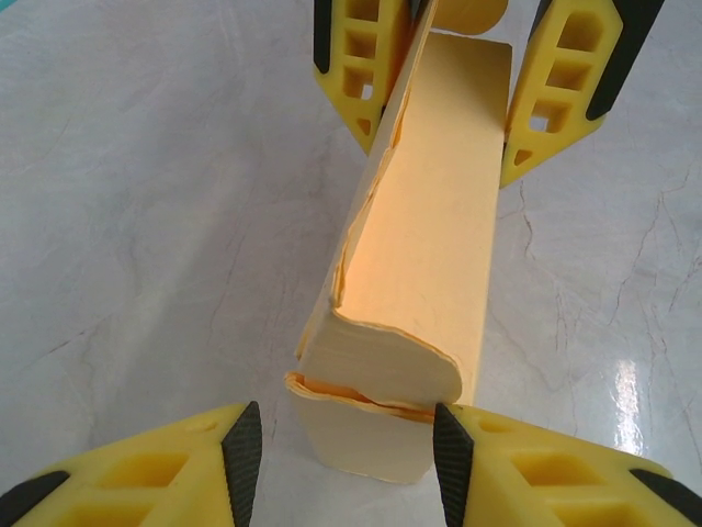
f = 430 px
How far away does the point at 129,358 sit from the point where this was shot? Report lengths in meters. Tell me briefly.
Along the camera's viewing axis, the point at 129,358 is 0.206 meters out.
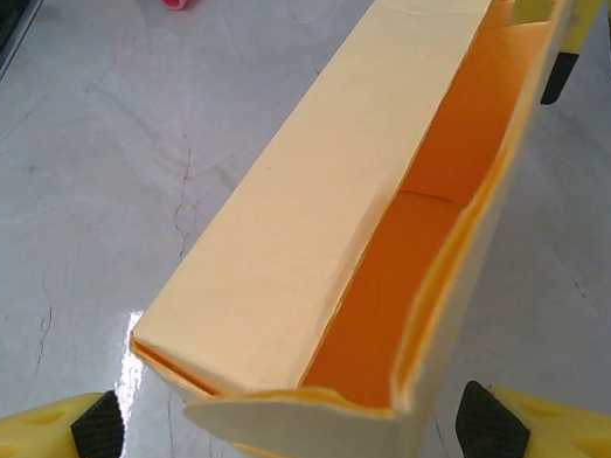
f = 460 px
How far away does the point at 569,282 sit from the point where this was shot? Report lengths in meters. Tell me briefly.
Along the camera's viewing axis, the point at 569,282 is 0.202 meters out.
